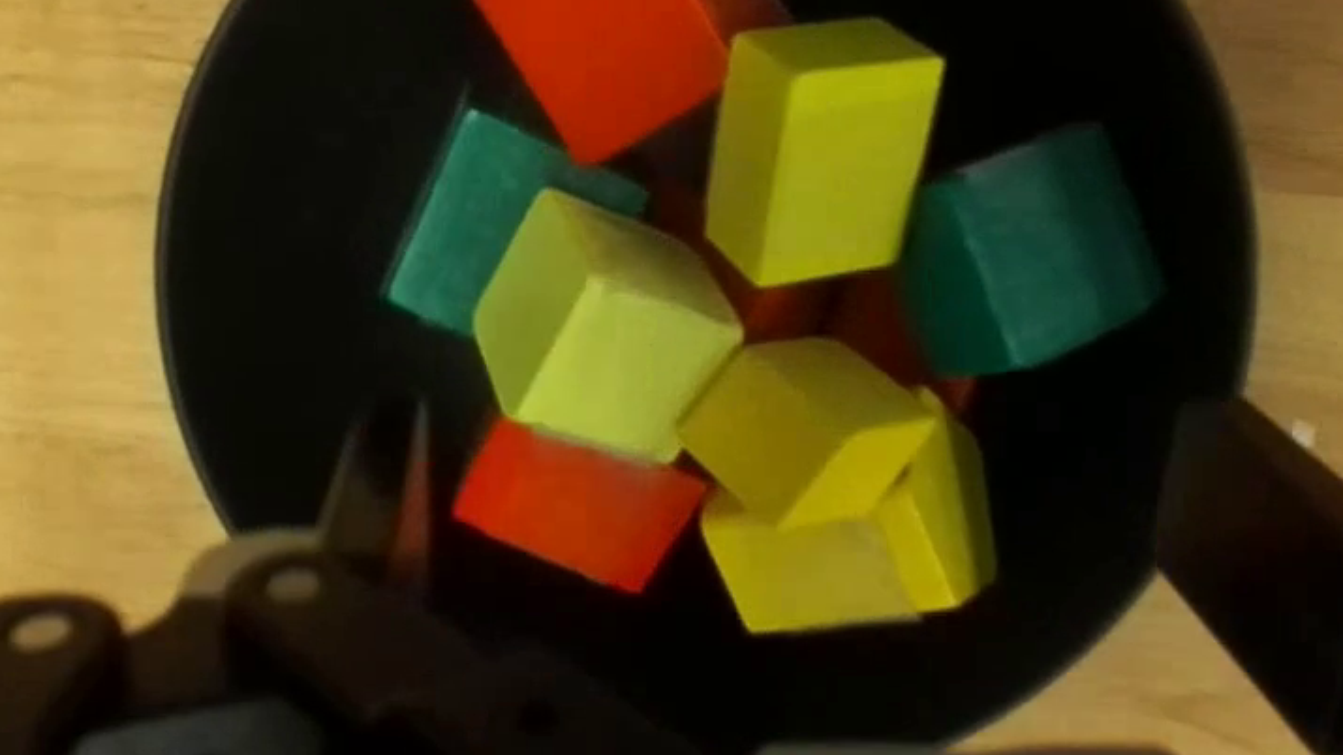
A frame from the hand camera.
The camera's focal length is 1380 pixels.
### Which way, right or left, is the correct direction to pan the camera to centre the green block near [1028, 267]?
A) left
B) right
B

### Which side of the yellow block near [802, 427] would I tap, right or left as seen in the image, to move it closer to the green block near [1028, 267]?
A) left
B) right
A

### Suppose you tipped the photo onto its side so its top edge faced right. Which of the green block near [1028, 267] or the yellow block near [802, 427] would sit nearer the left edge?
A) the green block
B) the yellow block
B

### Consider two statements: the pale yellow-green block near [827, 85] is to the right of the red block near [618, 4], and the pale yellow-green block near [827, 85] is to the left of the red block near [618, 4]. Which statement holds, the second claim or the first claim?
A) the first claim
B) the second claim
A

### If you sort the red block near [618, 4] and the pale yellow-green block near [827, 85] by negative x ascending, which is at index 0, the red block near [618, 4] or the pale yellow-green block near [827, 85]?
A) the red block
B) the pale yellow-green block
B

